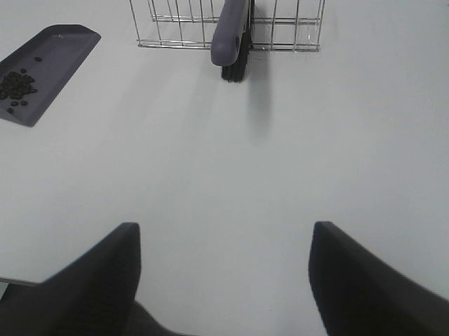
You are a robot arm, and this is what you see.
The planar move that aligns the end effector with the brush at (231, 36) is 0.01 m right and 0.06 m up.
In the gripper's forward direction, the gap from the tips to the brush at (231, 36) measures 0.28 m.
